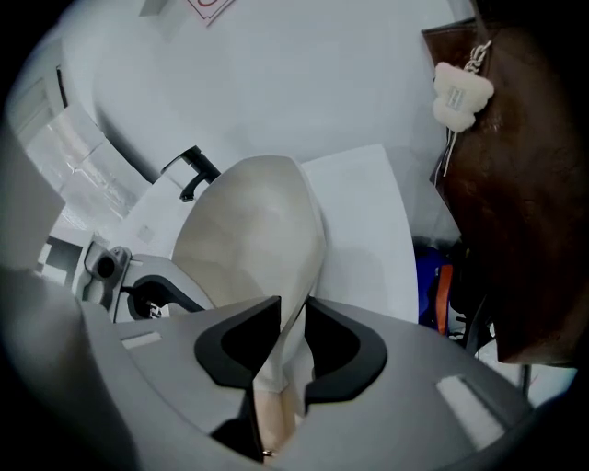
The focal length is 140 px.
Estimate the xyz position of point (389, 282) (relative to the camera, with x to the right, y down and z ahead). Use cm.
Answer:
(8.2, 4.4, 10.4)

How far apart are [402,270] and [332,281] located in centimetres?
6.6

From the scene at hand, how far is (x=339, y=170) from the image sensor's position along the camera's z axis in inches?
8.33

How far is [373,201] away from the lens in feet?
0.503

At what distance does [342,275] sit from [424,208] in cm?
34.5

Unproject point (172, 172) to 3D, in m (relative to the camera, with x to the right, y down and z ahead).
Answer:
(-0.504, -0.243, 0.434)

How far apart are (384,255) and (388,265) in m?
0.011

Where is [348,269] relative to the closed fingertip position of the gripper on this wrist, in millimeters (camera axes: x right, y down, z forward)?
(59, -15, 23)

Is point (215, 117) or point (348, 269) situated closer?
point (348, 269)

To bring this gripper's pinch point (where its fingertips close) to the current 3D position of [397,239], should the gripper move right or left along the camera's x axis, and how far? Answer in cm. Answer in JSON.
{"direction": "right", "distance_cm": 10.5}

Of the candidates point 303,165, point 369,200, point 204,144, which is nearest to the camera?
point 369,200

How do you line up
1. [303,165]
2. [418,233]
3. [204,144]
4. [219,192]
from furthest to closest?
[418,233]
[204,144]
[303,165]
[219,192]

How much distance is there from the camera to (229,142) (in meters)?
0.297

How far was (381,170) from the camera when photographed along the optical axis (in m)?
0.169

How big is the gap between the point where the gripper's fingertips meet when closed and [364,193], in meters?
0.151

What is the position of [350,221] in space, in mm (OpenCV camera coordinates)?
(64, -12, 157)

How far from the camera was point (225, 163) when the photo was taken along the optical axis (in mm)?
353

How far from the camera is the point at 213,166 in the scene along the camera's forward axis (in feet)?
0.906

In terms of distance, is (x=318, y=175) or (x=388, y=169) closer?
(x=388, y=169)

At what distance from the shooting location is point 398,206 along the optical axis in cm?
13.3

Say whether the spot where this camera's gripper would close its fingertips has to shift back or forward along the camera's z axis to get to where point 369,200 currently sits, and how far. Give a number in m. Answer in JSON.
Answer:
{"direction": "forward", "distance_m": 0.050}

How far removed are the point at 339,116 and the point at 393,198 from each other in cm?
18.0

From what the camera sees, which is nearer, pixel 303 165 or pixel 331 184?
pixel 331 184

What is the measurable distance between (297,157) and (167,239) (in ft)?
1.954

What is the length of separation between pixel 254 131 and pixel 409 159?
0.333m

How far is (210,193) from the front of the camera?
0.730 ft

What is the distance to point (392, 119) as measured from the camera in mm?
169
